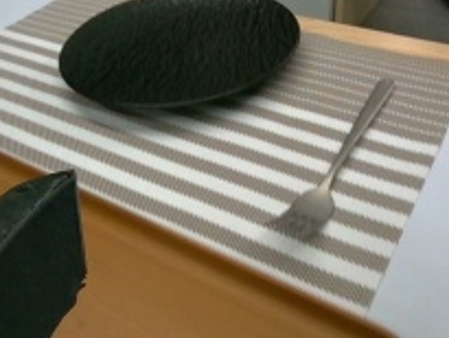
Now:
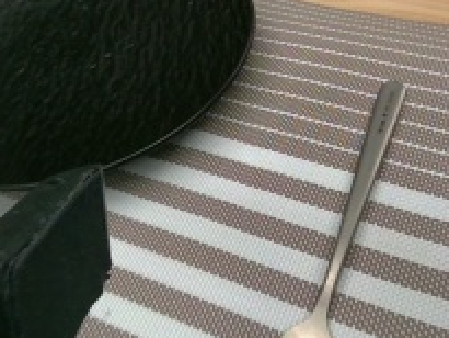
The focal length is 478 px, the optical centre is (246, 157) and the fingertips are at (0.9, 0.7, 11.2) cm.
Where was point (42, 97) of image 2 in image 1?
[156, 70]
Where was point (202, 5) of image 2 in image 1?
[265, 28]
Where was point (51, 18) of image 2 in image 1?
[162, 30]
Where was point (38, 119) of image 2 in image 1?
[154, 81]
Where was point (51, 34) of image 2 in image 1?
[162, 38]
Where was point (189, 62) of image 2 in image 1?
[254, 57]
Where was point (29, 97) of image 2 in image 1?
[148, 70]
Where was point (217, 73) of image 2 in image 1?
[274, 63]
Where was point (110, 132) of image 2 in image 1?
[203, 89]
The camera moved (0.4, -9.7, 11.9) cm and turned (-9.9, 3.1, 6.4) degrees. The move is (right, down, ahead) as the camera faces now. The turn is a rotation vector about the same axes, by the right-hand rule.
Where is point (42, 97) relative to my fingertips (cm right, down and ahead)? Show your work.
Same point in image 1: (156, 70)
Lens distortion: small
With the camera's turn undone = (156, 70) rotated by (9.9, -3.1, -6.4) degrees = (109, -8)
Disparity in y = -8 − 97 = -105 px
Pixels from centre = -8 − 157 = -165 px
Depth = (focal length × move down − pixels from centre × move ahead) ÷ disparity = (478 × (-9.7) − (-165) × 11.9) ÷ (-105) = (-4636.6 − (-1963.5)) ÷ (-105) = -2673.1 ÷ (-105) = 25.5 cm
Right of the camera = (x − centre x) × depth ÷ focal length = (42 − 246) × 25.5 ÷ 478 = -10.9 cm
Down from the camera = (y − centre y) × depth ÷ focal length = (97 − 157) × 25.5 ÷ 478 = -3.2 cm
From the fingertips = (right, down, depth) − fingertips = (-10.9, -3.2, 25.5) − (0.9, 0.7, 11.2) = (-11.8, -3.9, 14.3) cm
Between the fingers? no
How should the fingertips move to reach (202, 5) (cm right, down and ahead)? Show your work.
Same point in image 1: (265, 28)
Lens distortion: small
With the camera's turn undone = (265, 28) rotated by (9.9, -3.1, -6.4) degrees = (219, -66)
Disparity in y = -66 − 5 = -71 px
Pixels from centre = -66 − 157 = -223 px
Depth = (focal length × move down − pixels from centre × move ahead) ÷ disparity = (478 × (-9.7) − (-223) × 11.9) ÷ (-71) = (-4636.6 − (-2653.7)) ÷ (-71) = -1982.9 ÷ (-71) = 27.9 cm
Right of the camera = (x − centre x) × depth ÷ focal length = (202 − 246) × 27.9 ÷ 478 = -2.6 cm
Down from the camera = (y − centre y) × depth ÷ focal length = (5 − 157) × 27.9 ÷ 478 = -8.9 cm
From the fingertips = (right, down, depth) − fingertips = (-2.6, -8.9, 27.9) − (0.9, 0.7, 11.2) = (-3.5, -9.6, 16.7) cm
Between the fingers? no
